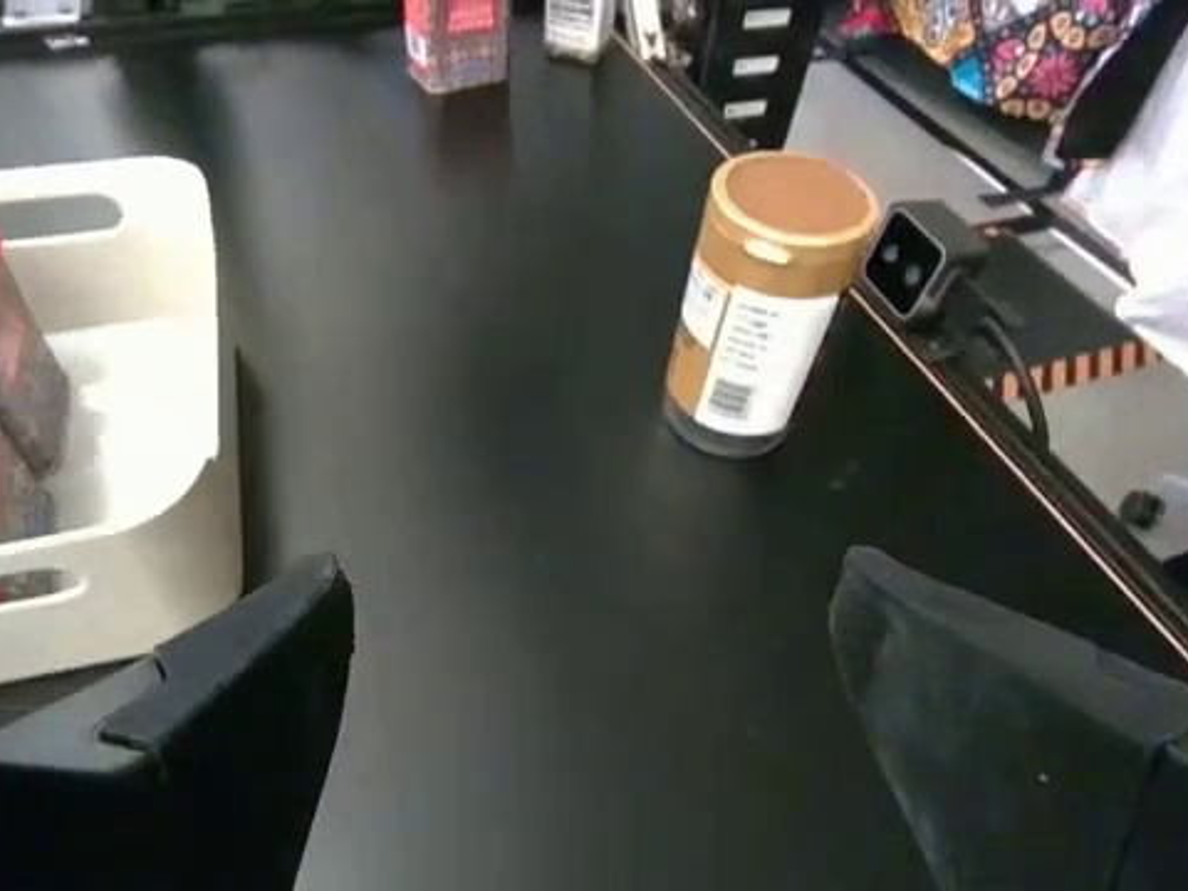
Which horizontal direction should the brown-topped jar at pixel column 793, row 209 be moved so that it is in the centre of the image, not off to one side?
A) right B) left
B
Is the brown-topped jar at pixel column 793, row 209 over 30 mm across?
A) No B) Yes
B
